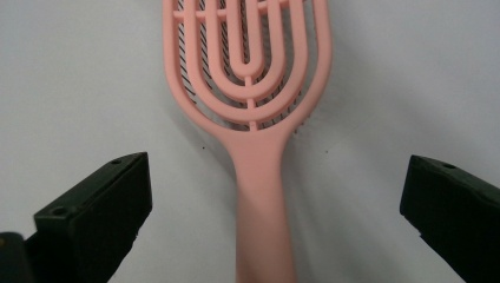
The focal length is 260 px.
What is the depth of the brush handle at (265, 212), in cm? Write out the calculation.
Real size ~ 1.9 cm
Edge pixels: (238, 214), (286, 212)
Size in pixels = sqrt((286 - 238)**2 + (214 - 212)**2) = 48 px
Depth = focal length * real size / size in pixels = 260 * 1.9 / 48 = 10.3 cm
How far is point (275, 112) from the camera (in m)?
0.108
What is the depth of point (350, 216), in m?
0.126
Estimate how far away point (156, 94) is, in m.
0.146
